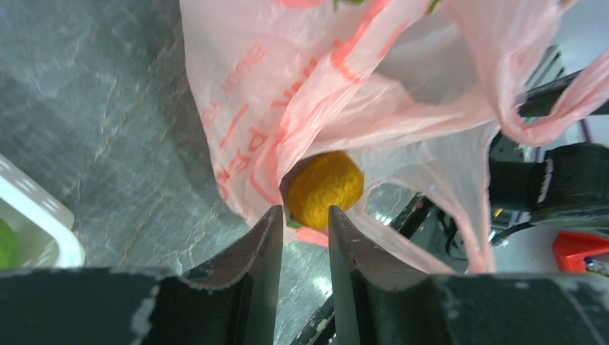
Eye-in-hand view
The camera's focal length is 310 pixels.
How far ahead along the tool axis is the yellow fruit at (326,185) from the TCP?
[1] 11.3 inches
[2] 5.1 inches
[3] 2.4 inches
-> 3
How far does the bag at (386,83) lie from the point of view of this shot?
[1] 8.8 inches
[2] 4.9 inches
-> 1
Measure how far the white basket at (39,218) is from the gripper's fingertips.
[1] 6.6 inches
[2] 4.2 inches
[3] 1.8 inches
[4] 2.7 inches
-> 2
Can you tell me the distance from the gripper's fingers to the green apple at (7,247)?
[1] 17.9 inches
[2] 9.9 inches
[3] 5.5 inches
[4] 32.2 inches
-> 3
For alignment with the yellow fruit at (326,185), is a left correction of the hand required?
[1] No
[2] Yes
-> 1
